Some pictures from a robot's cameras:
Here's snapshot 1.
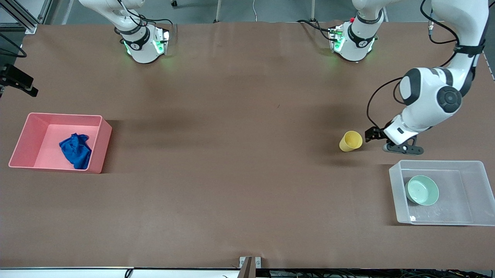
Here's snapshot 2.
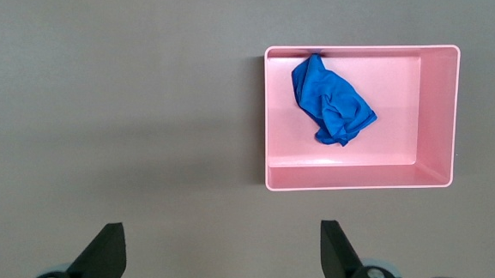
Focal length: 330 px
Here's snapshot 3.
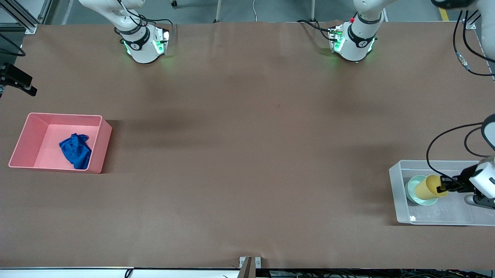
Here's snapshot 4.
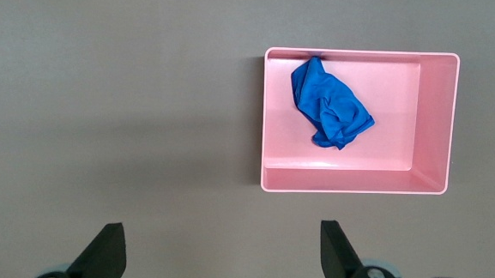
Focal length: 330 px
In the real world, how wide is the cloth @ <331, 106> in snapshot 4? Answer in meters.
0.095 meters
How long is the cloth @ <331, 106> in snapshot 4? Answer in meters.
0.171 meters
